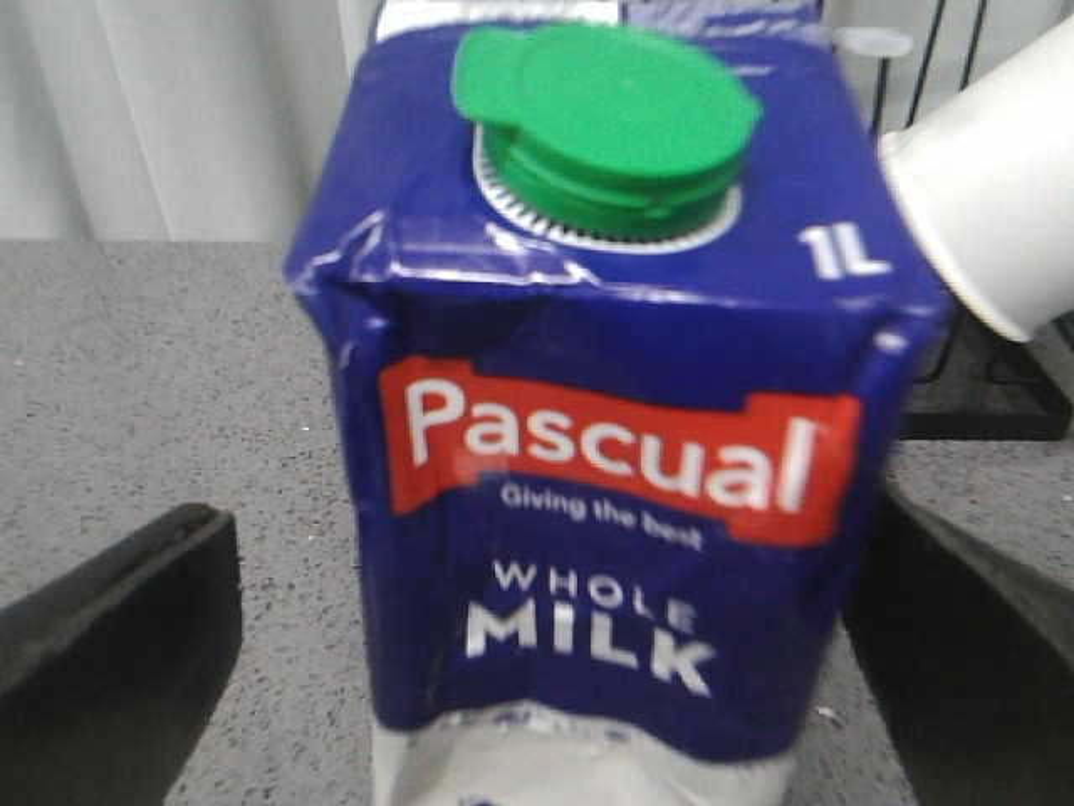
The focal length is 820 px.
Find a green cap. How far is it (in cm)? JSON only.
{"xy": [621, 126], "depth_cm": 8.9}
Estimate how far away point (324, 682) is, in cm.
26.3
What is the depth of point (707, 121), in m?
0.091
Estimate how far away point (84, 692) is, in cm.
8.1
